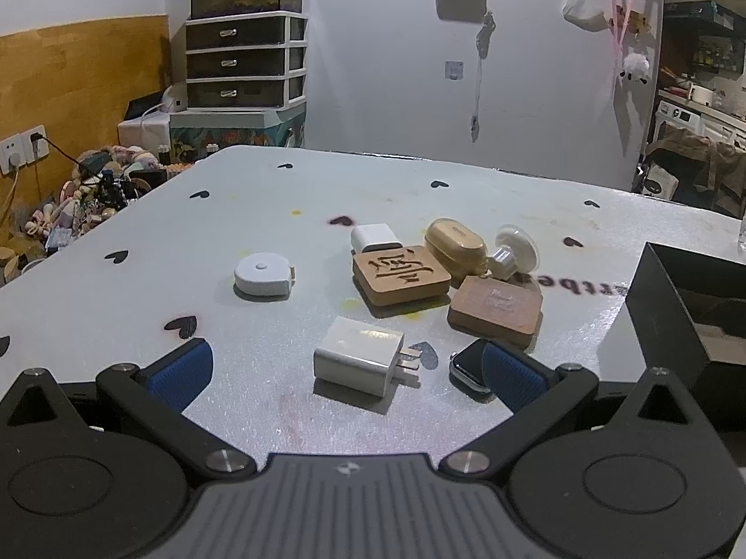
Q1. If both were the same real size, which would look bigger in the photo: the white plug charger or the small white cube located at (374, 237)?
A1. the white plug charger

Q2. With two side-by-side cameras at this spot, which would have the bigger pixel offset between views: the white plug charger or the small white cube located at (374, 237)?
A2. the white plug charger

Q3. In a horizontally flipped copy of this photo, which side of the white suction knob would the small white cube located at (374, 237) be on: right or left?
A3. right

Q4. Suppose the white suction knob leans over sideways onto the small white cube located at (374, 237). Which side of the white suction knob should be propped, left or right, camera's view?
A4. left

